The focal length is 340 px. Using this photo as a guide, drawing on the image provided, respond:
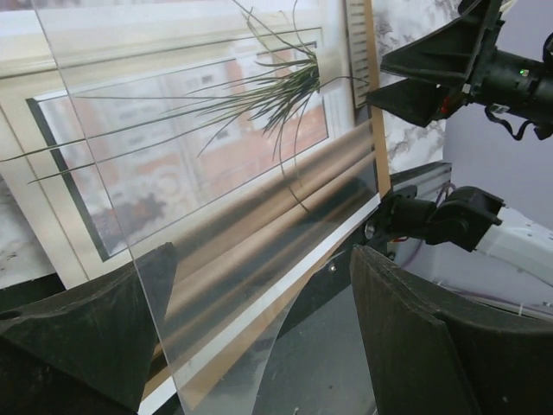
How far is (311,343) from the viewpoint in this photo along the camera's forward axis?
435mm

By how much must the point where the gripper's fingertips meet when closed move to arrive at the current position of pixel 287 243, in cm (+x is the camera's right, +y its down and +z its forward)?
(1.5, 1.4, 20.6)

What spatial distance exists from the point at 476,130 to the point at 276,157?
58.6 cm

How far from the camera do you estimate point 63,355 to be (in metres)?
0.070

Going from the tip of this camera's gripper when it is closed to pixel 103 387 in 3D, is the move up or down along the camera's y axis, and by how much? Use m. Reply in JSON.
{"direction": "down", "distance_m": 0.026}

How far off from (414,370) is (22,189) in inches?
8.07

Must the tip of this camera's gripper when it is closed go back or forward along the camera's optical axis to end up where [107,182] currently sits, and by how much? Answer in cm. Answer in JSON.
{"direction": "forward", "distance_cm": 6.5}

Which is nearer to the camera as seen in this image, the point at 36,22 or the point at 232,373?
the point at 36,22

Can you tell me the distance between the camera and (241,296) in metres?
0.314

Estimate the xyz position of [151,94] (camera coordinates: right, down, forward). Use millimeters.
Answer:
(-84, -77, 222)

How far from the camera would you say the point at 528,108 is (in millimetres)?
357

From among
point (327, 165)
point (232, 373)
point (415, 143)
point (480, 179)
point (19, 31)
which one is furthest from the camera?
point (480, 179)

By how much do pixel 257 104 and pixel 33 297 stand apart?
21.4 cm

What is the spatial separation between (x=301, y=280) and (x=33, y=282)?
25.9 centimetres

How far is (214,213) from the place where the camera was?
27.8cm

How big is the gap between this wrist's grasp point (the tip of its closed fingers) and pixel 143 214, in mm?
124

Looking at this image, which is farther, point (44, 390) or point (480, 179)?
point (480, 179)

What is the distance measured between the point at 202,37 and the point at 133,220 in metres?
0.140

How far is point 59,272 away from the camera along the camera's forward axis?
7.85 inches

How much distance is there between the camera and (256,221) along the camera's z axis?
0.315m

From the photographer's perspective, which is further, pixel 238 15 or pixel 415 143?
pixel 415 143

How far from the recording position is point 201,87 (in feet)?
0.820

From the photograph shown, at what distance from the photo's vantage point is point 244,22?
270 millimetres

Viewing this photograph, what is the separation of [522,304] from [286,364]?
1.966 ft

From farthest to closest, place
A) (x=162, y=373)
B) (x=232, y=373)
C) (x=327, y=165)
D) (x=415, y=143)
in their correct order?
(x=415, y=143), (x=327, y=165), (x=232, y=373), (x=162, y=373)

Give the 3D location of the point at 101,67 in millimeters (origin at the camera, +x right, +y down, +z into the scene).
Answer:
(-104, -85, 197)

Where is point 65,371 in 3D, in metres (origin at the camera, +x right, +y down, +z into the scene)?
(-0.045, 0.034, 0.070)
